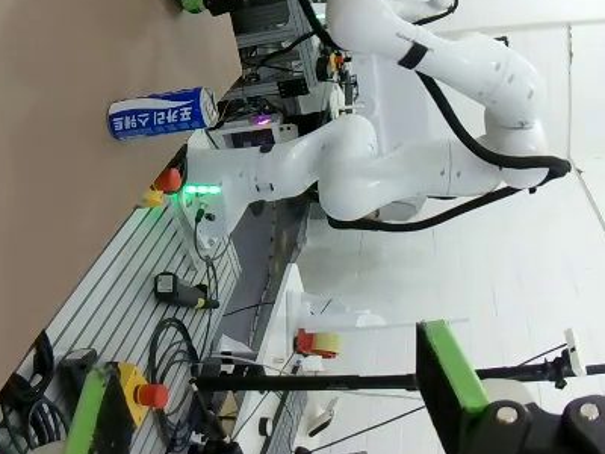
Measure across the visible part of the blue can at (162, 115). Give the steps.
True span ≈ 5.0 cm
Edges: (159, 95), (165, 133)
Apparent span = sqrt((165 - 159)^2 + (133 - 95)^2) = 38 px
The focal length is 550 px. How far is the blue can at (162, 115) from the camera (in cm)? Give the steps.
Depth = focal length * true span / apparent span = 550 * 5.0 / 38 = 72.4 cm
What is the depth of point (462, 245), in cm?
314.9
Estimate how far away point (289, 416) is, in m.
1.356
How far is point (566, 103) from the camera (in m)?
3.470
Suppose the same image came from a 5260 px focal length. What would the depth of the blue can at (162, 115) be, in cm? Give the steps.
Depth = focal length * true span / apparent span = 5260 * 5.0 / 38 = 692.1 cm
